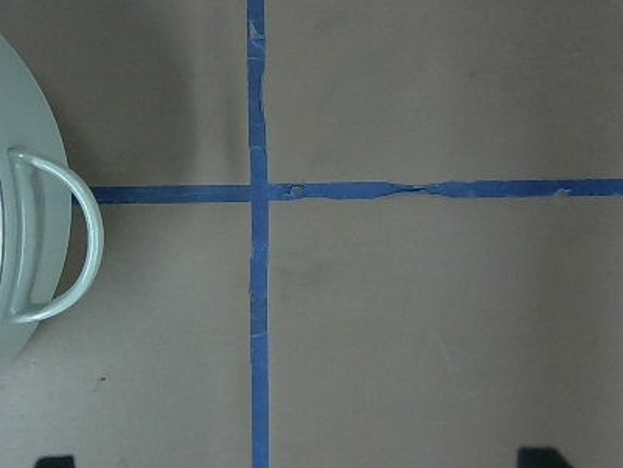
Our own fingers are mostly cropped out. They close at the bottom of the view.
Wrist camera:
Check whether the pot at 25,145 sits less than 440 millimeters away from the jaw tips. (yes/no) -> yes
